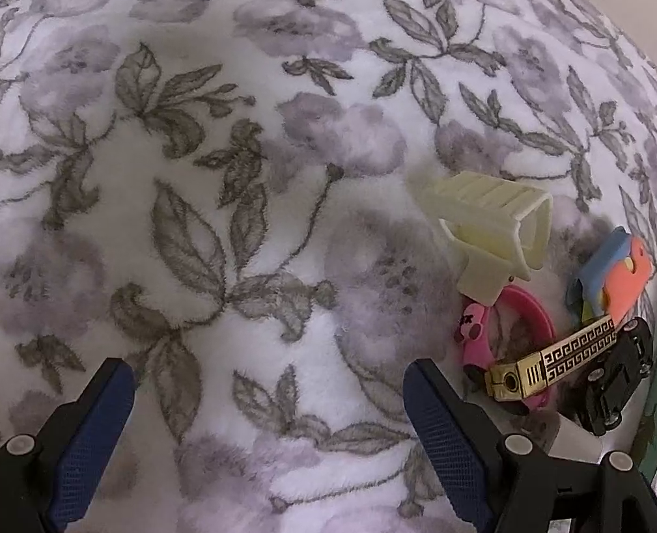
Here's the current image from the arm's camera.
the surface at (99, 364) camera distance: 15 cm
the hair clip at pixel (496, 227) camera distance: 14 cm
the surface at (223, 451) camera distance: 15 cm
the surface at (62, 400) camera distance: 14 cm
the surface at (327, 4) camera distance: 21 cm
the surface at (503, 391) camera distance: 15 cm
